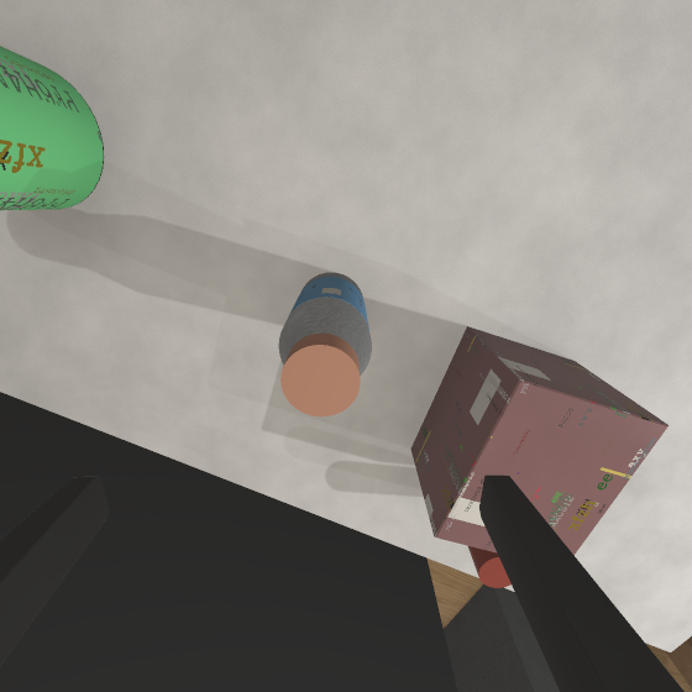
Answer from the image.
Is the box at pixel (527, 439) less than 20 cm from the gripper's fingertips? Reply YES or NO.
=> YES
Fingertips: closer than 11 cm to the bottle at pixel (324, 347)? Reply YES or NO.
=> YES
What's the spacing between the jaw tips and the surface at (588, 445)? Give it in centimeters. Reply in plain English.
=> Distance is 16.7 cm.
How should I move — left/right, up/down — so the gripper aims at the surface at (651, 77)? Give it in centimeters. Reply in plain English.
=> Slide 18.2 cm to the right and 13.0 cm up.
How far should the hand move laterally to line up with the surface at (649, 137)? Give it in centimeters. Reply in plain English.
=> I'd say 18.9 cm to the right.
